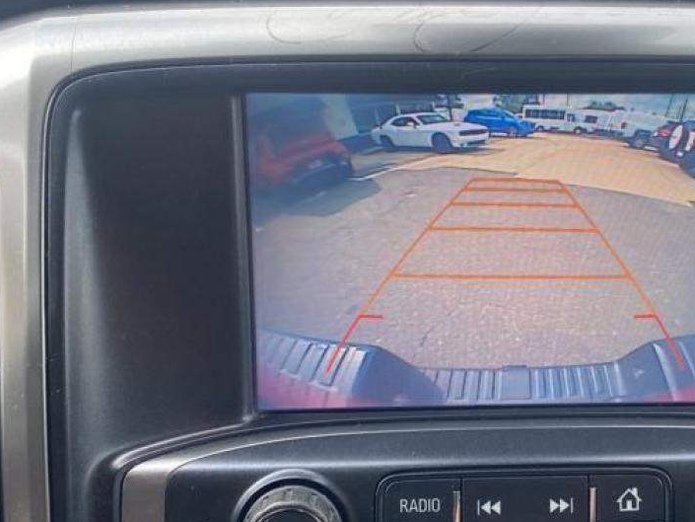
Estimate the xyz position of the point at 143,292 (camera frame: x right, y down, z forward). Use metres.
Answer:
(-0.27, 0.04, 1.65)

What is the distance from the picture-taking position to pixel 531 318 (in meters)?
1.66

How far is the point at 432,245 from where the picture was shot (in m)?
1.65

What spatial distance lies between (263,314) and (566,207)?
439mm

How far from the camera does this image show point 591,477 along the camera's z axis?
63.6 inches

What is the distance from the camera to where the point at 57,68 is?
1.55 m

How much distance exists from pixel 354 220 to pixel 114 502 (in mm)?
489

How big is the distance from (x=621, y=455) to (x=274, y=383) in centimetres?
48

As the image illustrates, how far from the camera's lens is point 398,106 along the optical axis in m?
1.62

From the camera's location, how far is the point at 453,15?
5.06 ft

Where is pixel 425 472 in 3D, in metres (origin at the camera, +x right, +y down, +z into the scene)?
(0.10, 0.28, 1.61)

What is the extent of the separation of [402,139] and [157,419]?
500 millimetres

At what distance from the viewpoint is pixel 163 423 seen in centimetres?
166

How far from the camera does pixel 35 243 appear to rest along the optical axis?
1562 mm

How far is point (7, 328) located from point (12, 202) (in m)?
0.16

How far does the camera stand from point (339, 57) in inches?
60.2

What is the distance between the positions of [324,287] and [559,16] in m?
0.47

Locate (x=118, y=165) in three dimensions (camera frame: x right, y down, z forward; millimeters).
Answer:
(-294, -123, 1620)
